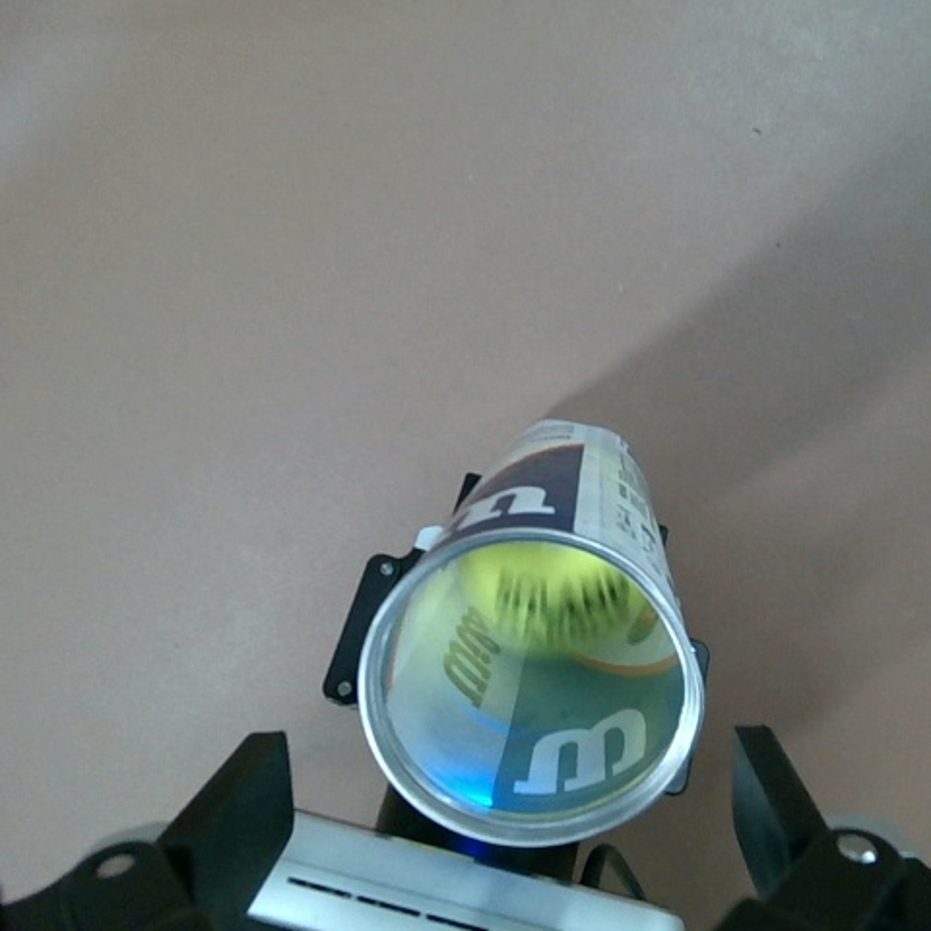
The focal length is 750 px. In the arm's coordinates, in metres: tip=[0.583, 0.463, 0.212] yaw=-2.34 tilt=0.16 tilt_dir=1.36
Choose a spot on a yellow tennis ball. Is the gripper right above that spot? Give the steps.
Yellow tennis ball: at (538, 602)
Going straight down, the gripper lands at: (547, 641)
Gap right in the image ≈ -0.003 m
Gap up in the image ≈ 0.008 m
Image right, in the arm's axes = (cos(yaw), sin(yaw)) = (cos(-2.34), sin(-2.34)) = (-0.696, -0.718)
Image up, in the arm's axes = (-sin(yaw), cos(yaw)) = (0.718, -0.696)
Move = gap right × image right + gap up × image up = -0.003 × (-0.696, -0.718) + 0.008 × (0.718, -0.696) = (0.008, -0.003) m
New position = tip + move = (0.583, 0.463) + (0.008, -0.003) = (0.591, 0.460) m
Distance to move = √(0.008² + (-0.003)²) = 0.009 m
Lined up (within 0.02 m)? 0.009 < 0.02, so yes
